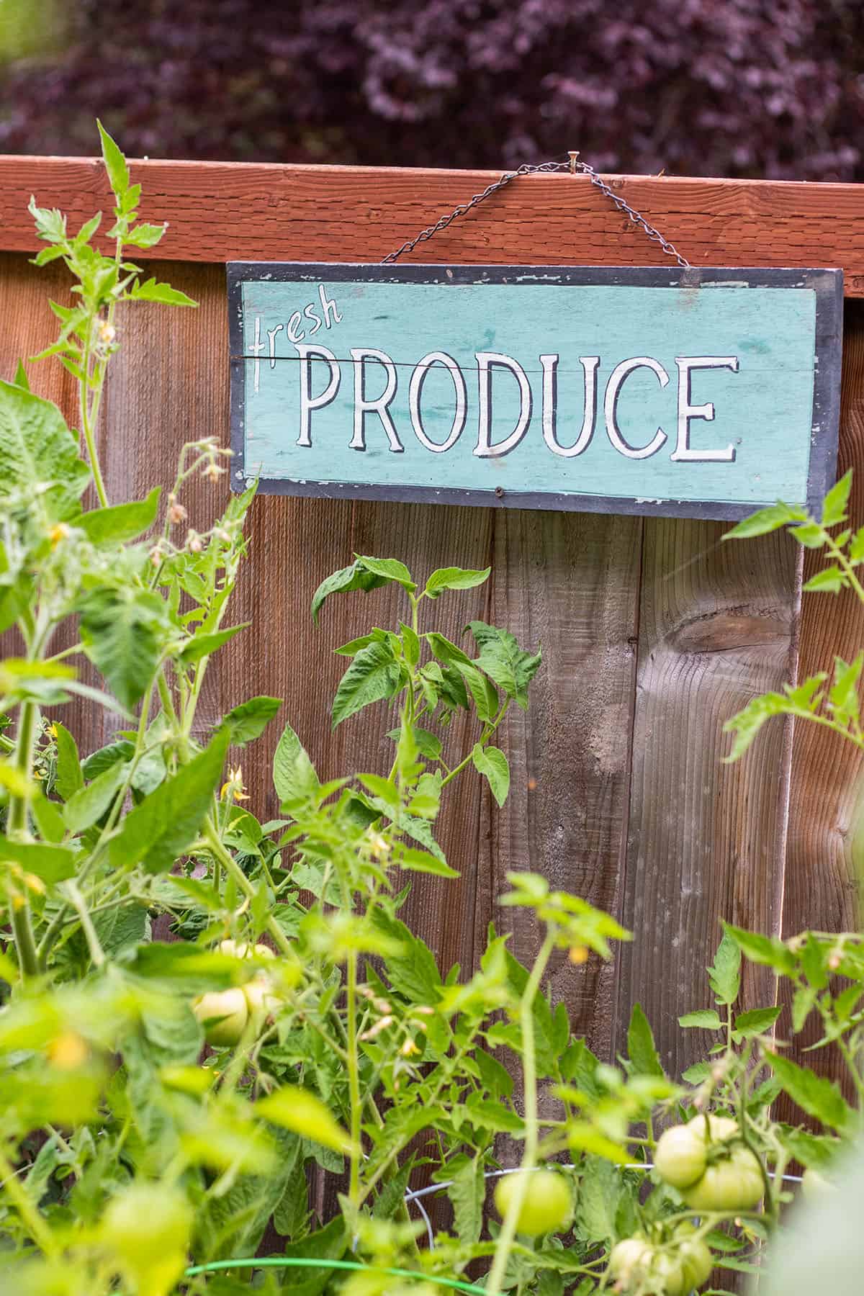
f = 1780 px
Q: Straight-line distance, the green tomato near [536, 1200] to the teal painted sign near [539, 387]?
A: around 0.80 m
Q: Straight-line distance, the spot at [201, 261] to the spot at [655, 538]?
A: around 0.54 m
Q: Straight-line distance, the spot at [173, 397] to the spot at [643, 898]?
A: around 0.71 m
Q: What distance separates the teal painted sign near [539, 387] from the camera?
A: around 1.65 m
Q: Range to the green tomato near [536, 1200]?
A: around 1.11 m
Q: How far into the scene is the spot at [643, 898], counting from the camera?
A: around 1.74 m
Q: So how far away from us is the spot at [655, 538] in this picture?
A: around 1.71 m
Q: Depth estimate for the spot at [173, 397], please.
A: around 1.87 m
